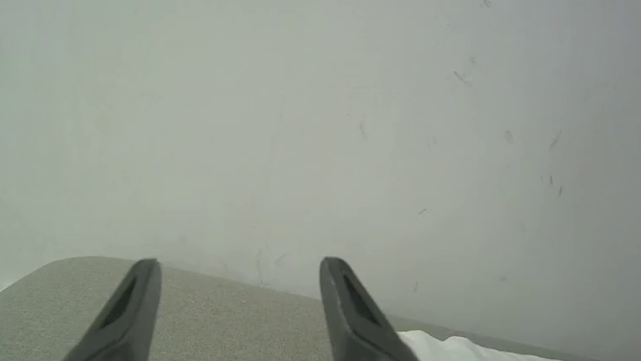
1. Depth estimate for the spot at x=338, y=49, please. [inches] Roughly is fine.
24 in.
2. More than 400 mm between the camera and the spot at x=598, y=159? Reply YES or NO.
YES.
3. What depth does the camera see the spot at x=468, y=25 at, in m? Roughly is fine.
0.59 m.
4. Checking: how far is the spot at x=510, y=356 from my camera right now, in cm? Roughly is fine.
51 cm.
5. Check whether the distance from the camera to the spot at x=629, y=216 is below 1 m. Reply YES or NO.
YES.
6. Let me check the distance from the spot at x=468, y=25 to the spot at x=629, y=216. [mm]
361 mm.
